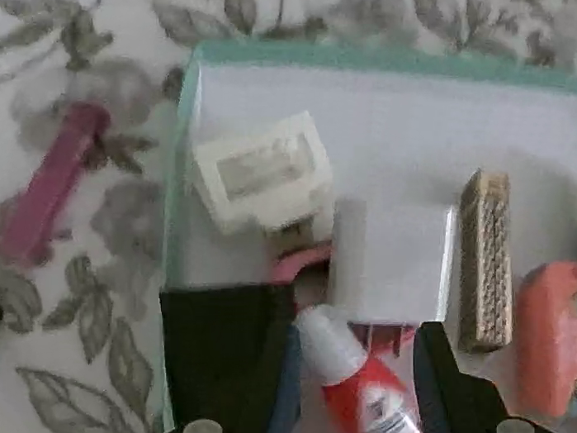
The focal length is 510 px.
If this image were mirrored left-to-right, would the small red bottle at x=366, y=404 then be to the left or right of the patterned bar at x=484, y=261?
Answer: right
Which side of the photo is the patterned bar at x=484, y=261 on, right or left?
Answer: right
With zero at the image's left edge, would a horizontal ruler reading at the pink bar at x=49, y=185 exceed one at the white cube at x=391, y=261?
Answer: no
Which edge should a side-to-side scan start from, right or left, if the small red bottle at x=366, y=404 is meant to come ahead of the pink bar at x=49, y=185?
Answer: right
